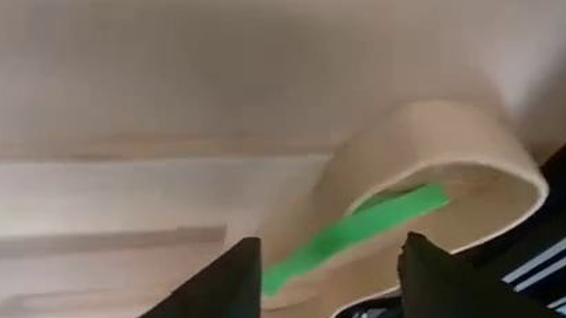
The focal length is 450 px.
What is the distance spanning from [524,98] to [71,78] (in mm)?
86

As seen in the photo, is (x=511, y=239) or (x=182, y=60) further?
(x=511, y=239)

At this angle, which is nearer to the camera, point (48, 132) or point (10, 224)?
point (48, 132)

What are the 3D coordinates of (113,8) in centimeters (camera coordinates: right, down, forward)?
(-2.5, -2.2, 6.6)

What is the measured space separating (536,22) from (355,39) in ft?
0.108

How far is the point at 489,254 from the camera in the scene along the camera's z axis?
0.156 m

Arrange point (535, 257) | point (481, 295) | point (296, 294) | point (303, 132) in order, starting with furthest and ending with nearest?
point (296, 294) → point (535, 257) → point (303, 132) → point (481, 295)

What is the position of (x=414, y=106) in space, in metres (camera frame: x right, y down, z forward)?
(0.026, -0.010, 0.088)

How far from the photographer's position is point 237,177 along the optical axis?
10.2cm

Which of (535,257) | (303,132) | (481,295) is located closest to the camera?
(481,295)

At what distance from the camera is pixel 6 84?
0.245 feet

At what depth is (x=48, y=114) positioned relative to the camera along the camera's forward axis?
80mm

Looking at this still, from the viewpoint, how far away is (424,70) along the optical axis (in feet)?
0.265

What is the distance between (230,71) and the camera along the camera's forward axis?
3.00 inches

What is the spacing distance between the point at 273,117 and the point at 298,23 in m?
0.021

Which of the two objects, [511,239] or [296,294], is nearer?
[511,239]

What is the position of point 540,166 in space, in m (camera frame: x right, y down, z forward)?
(0.071, 0.002, 0.121)

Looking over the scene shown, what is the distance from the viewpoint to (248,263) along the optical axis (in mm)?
89

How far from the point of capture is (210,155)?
97 millimetres

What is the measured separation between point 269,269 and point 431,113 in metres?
0.069

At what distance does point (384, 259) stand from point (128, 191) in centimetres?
8.4

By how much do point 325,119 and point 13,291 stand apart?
120mm

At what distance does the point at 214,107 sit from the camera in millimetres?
84
